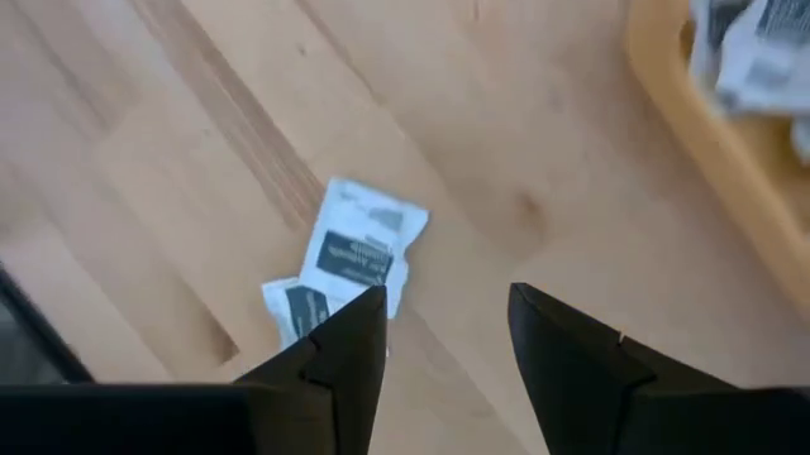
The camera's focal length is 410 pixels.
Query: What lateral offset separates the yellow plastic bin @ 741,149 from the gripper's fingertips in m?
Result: Right by 0.124 m.
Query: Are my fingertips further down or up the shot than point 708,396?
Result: Up.
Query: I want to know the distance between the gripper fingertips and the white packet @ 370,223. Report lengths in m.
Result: 0.093 m.
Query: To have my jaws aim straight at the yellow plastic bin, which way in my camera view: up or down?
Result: Up.
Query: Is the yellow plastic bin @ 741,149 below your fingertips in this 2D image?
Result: No.
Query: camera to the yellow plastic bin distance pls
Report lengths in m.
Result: 0.164 m.
